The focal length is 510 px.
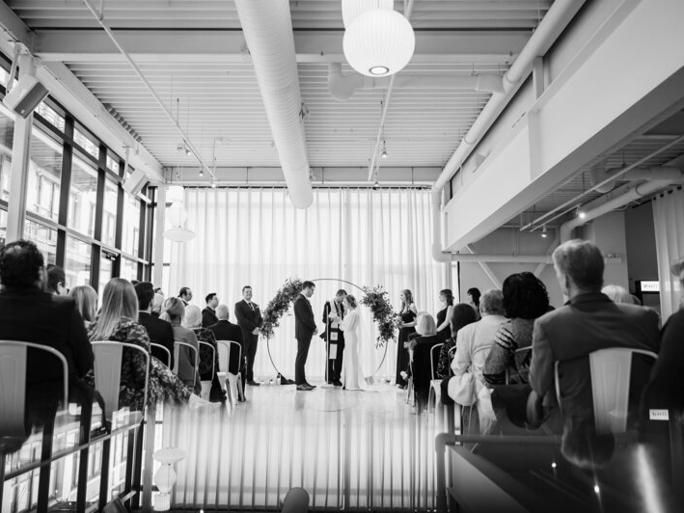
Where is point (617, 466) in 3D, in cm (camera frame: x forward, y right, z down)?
(126, 67, 51)

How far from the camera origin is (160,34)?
5.57 m

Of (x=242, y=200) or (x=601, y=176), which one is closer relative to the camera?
(x=601, y=176)

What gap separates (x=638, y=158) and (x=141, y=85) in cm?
760

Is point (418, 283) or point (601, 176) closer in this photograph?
point (601, 176)

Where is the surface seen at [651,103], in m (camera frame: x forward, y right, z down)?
(3.67, 2.18, -1.08)

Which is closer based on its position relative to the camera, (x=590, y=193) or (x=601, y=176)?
(x=601, y=176)

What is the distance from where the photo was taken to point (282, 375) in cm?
949

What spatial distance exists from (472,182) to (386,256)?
9.35 feet

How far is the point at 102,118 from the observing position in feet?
24.0

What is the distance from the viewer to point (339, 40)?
5.59 m

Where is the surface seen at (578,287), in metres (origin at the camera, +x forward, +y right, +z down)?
(2.11, 0.96, 0.13)

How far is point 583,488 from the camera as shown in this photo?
3.47 feet

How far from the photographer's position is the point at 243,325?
8.10m

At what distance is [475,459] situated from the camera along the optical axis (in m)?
1.02

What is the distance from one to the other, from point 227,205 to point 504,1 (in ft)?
22.6

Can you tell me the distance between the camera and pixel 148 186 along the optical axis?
34.5 feet

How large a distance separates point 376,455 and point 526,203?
581 cm

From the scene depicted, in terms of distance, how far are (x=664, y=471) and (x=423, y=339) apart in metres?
3.84

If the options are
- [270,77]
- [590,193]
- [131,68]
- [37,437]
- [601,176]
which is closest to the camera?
[37,437]

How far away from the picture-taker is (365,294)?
10.1 metres

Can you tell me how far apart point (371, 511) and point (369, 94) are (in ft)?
22.1

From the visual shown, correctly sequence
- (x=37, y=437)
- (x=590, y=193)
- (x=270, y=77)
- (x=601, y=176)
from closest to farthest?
(x=37, y=437)
(x=270, y=77)
(x=601, y=176)
(x=590, y=193)
